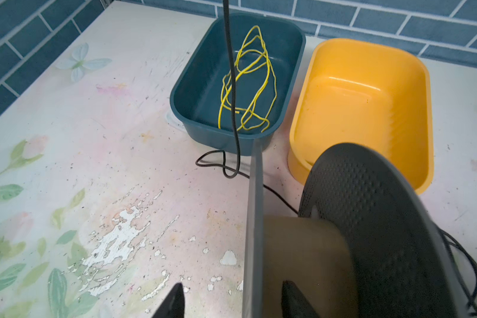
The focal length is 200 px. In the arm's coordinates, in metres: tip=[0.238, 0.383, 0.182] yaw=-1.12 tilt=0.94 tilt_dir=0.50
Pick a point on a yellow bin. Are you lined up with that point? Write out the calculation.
Yellow bin: pixel (363, 103)
Where the gripper would land, going straight down: (238, 288)
Gap right in the picture ≈ 0.224 m
Gap up in the picture ≈ 0.267 m
Picture right, in the arm's axes = (cos(yaw), sin(yaw)) = (cos(-1.12), sin(-1.12)) = (0.436, -0.900)
Picture up, in the arm's axes = (-sin(yaw), cos(yaw)) = (0.900, 0.436)
Move = gap right × picture right + gap up × picture up = 0.224 × (0.436, -0.900) + 0.267 × (0.900, 0.436) = (0.338, -0.085) m
Target = tip + move = (0.238, 0.383) + (0.338, -0.085) = (0.576, 0.298) m
Distance to move = √(0.338² + (-0.085)²) = 0.349 m
Lined up (within 0.02 m)? 0.349 ≥ 0.02, so no
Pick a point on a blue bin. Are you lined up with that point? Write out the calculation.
Blue bin: pixel (195, 94)
Where the gripper would land, going straight down: (238, 288)
Gap right in the picture ≈ -0.068 m
Gap up in the picture ≈ 0.278 m
Picture right, in the arm's axes = (cos(yaw), sin(yaw)) = (cos(-1.12), sin(-1.12)) = (0.436, -0.900)
Picture up, in the arm's axes = (-sin(yaw), cos(yaw)) = (0.900, 0.436)
Move = gap right × picture right + gap up × picture up = -0.068 × (0.436, -0.900) + 0.278 × (0.900, 0.436) = (0.221, 0.182) m
Target = tip + move = (0.238, 0.383) + (0.221, 0.182) = (0.459, 0.565) m
Distance to move = √(0.221² + 0.182²) = 0.286 m
Lined up (within 0.02 m)? 0.286 ≥ 0.02, so no
